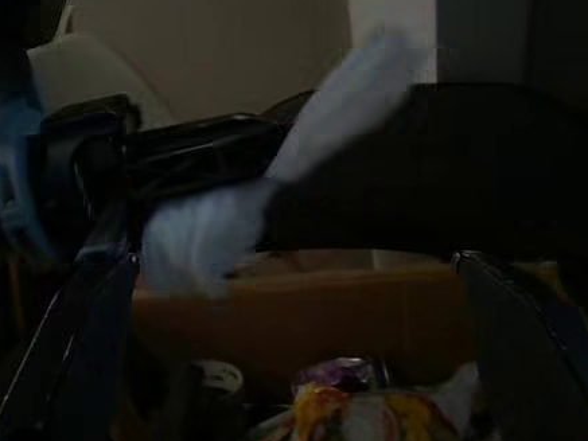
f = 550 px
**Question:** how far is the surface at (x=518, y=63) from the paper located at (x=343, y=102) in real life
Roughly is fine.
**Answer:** around 0.51 m

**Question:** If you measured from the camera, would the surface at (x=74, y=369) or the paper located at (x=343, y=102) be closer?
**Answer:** the surface at (x=74, y=369)

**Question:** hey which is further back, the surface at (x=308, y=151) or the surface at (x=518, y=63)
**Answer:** the surface at (x=518, y=63)

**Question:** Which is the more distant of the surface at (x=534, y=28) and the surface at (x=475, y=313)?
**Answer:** the surface at (x=534, y=28)

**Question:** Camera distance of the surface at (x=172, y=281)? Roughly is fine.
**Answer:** around 0.19 m

